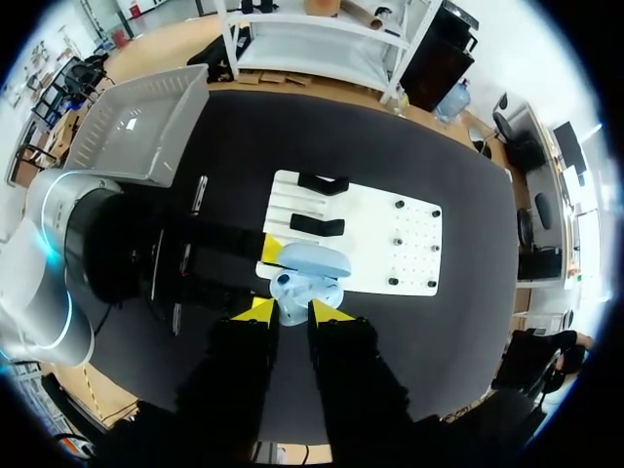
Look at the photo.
1. How far does the camera sit from the lid near (317, 260), in cm? Return JSON.
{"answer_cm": 12.4}
2. Can you estimate how long the lid near (317, 260) is, in cm? Return JSON.
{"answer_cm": 4.6}
